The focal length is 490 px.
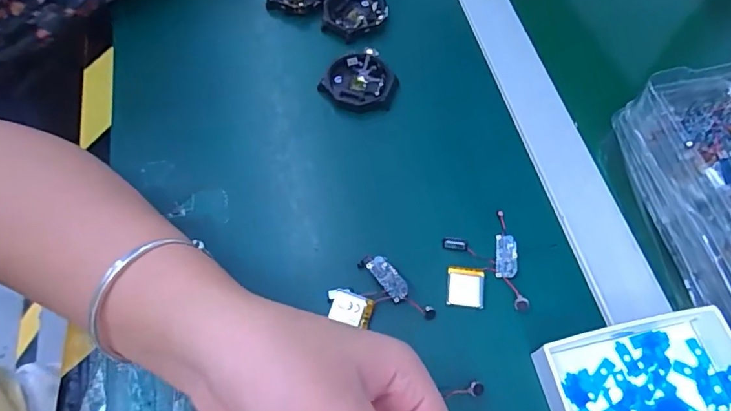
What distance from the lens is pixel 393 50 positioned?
1.421 ft

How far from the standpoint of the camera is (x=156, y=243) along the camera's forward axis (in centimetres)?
22.9

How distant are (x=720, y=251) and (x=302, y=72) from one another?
29.4 centimetres

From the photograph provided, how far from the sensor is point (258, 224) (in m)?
0.315

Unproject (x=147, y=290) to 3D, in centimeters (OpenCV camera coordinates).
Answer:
(-9.3, 3.6, 21.1)

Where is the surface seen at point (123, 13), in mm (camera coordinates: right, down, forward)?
(-198, -157, 398)

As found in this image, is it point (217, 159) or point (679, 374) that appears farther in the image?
point (217, 159)

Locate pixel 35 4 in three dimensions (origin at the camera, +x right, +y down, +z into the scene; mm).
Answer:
(-245, -150, 362)

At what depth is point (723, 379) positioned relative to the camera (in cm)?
26.9

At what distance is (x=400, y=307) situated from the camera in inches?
11.41

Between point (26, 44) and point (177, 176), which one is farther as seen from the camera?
point (26, 44)

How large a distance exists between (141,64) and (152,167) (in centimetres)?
9.7

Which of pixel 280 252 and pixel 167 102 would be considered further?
pixel 167 102

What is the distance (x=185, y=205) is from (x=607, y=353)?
0.879 feet

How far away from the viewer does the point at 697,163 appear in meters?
0.290

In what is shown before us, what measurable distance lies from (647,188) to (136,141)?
349mm

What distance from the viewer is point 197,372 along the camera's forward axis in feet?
0.644

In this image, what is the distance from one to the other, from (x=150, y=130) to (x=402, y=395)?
0.850 feet

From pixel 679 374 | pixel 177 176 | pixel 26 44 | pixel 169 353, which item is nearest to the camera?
pixel 169 353

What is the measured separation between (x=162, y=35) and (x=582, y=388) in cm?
38.8

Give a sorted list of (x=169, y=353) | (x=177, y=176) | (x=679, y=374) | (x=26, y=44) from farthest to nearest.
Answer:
(x=26, y=44)
(x=177, y=176)
(x=679, y=374)
(x=169, y=353)

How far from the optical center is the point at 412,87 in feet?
1.381

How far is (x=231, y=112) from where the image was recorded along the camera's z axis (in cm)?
35.8
